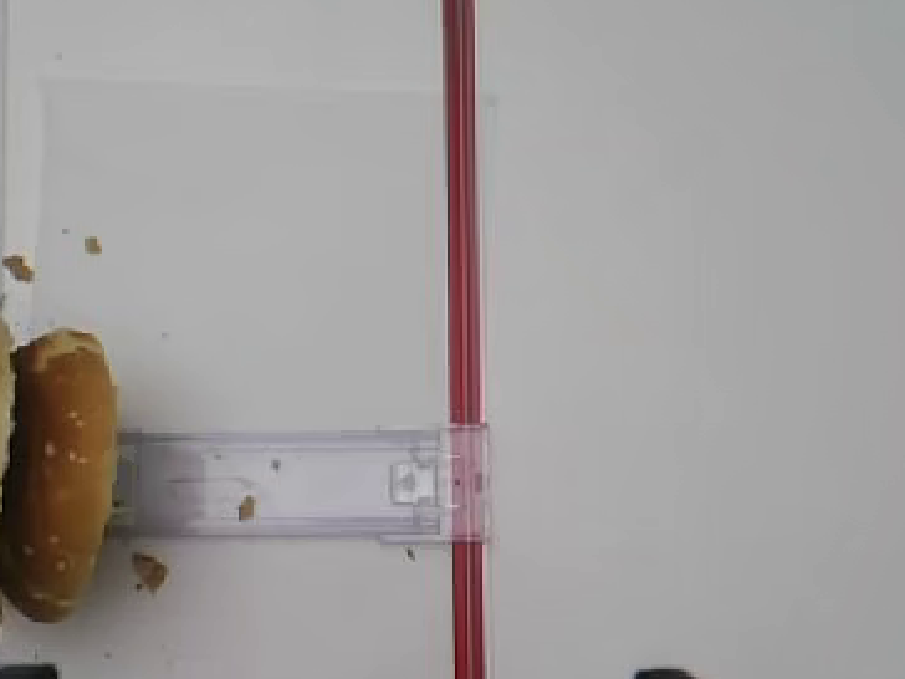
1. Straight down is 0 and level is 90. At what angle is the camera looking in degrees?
11°
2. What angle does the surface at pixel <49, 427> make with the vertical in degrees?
66°
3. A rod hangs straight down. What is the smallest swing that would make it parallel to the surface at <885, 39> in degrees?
90°
